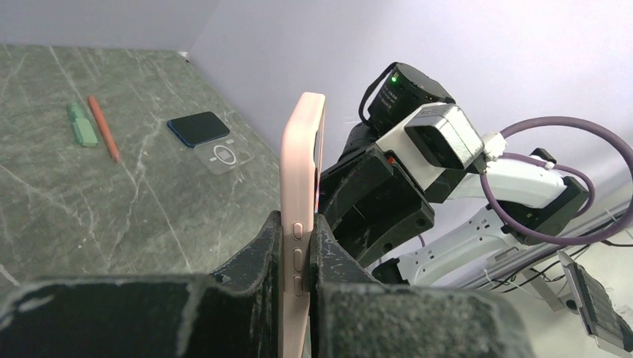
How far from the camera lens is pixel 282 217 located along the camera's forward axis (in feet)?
0.382

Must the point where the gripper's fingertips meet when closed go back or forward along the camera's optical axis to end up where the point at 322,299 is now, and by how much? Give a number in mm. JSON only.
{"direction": "back", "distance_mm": 114}

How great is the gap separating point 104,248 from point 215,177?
0.848ft

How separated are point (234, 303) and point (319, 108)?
103mm

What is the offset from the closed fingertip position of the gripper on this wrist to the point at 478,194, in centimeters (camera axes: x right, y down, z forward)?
(21.0, -0.1, 25.4)

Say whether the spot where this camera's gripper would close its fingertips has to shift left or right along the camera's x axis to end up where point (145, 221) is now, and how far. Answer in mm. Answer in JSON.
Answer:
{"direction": "left", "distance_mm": 244}

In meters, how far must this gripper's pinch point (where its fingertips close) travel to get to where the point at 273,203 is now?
0.579

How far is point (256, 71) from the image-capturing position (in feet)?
2.833

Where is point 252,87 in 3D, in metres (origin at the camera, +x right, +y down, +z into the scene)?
(-0.173, -0.256, 0.882)

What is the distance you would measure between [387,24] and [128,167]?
2.023ft

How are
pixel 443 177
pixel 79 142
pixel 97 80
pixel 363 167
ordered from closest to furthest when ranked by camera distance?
pixel 363 167
pixel 443 177
pixel 79 142
pixel 97 80

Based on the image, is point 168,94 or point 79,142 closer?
point 79,142

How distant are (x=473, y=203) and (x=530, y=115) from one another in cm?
23.8

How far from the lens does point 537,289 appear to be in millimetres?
837

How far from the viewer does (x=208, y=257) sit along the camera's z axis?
50.9cm

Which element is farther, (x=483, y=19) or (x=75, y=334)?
(x=483, y=19)

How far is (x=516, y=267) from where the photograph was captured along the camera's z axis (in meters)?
0.804

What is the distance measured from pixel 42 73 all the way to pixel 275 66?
1.600 feet

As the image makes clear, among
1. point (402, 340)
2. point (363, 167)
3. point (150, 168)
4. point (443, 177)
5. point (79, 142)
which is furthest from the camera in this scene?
point (150, 168)

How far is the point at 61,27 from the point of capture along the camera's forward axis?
21.79 inches

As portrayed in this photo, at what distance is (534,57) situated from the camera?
0.680 meters

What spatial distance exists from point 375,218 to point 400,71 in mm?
135

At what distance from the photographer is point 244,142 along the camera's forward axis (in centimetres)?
79.7

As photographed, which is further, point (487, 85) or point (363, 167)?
point (487, 85)

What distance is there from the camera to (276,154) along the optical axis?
86.6 centimetres

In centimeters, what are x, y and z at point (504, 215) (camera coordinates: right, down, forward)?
(27.0, 5.0, 45.6)

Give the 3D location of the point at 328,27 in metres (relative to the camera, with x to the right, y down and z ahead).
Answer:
(0.030, -0.370, 0.776)
